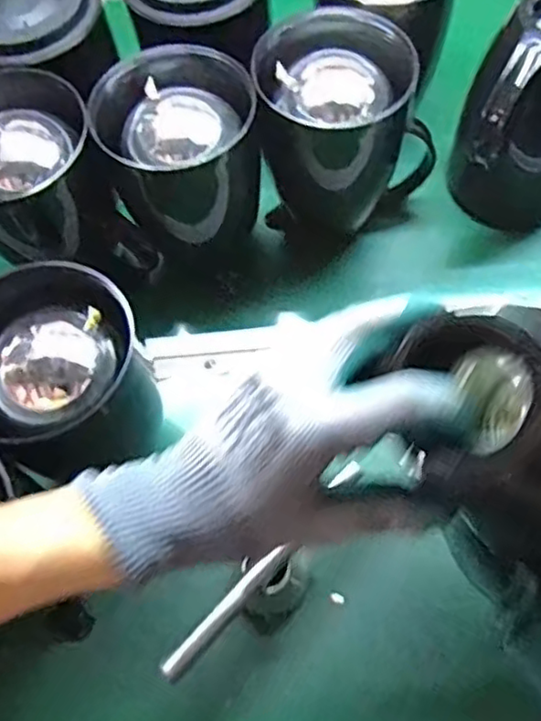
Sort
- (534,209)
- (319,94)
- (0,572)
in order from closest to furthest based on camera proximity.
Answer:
(0,572) < (319,94) < (534,209)

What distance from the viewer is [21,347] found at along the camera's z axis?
17.97 inches

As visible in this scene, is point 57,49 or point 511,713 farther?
point 57,49

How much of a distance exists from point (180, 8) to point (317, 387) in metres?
0.425

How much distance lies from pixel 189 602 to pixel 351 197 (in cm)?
38.7

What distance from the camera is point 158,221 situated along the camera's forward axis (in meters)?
0.610

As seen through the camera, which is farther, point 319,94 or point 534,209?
point 534,209

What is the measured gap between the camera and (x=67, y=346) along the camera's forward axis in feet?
1.514

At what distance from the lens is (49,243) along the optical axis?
2.016 ft

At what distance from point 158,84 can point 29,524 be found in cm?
39.1

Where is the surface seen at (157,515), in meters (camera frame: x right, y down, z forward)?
(-0.050, 0.070, 0.297)

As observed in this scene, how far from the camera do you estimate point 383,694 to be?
0.502 meters

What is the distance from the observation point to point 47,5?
1.846 feet

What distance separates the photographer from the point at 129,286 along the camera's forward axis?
2.116 ft

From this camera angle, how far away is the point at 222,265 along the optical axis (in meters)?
0.638

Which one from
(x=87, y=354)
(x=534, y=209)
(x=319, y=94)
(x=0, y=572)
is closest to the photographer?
(x=0, y=572)

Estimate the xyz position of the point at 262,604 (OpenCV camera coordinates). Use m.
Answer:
(-0.006, 0.194, 0.525)

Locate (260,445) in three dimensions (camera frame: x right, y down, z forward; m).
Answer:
(-0.004, 0.037, 0.284)

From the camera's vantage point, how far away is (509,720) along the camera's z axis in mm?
478

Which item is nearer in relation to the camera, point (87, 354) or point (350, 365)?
point (350, 365)

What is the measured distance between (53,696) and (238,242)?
0.413m

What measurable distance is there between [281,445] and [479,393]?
3.49 inches

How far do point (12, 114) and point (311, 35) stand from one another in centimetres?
25.4
